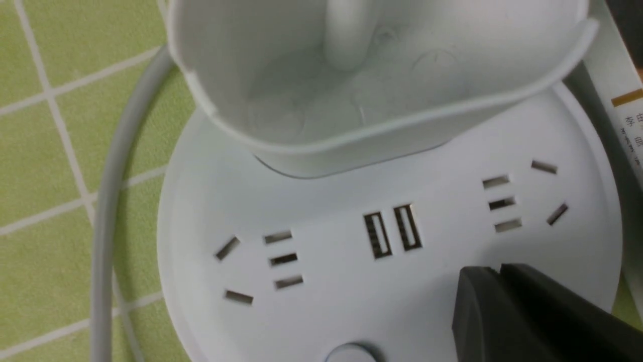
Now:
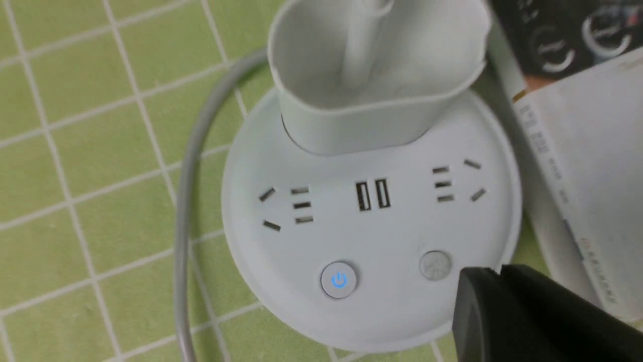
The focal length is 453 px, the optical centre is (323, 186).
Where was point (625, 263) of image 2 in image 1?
out of view
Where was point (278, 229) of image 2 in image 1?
[249, 301]
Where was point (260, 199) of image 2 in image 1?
[217, 257]
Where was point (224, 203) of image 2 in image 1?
[162, 261]
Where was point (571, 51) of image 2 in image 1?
out of view
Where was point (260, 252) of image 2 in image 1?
[220, 338]
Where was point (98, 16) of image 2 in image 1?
out of view
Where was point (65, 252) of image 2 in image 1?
out of view
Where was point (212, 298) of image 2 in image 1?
out of view
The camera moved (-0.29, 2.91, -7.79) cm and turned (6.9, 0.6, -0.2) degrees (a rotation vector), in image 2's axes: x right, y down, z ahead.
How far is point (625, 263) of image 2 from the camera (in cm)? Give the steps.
In image 1: out of view, so can't triangulate
Estimated depth ≈ 19.3 cm
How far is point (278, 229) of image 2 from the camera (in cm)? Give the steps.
In image 1: (249, 301)
Lens distortion: small
Corrected for the turn = (249, 301) rotated by (-6.9, -0.6, 0.2) degrees = (241, 361)
Shift in y = 361 − 229 = 132 px
Pixels from centre = 361 − 186 = 175 px
Depth = (focal length × move down − pixels from centre × move ahead) ÷ shift = (453 × 2.91 − 175 × (-7.79)) ÷ 132 = (1318.23 − (-1363.25)) ÷ 132 = 2681.48 ÷ 132 = 20.3 cm
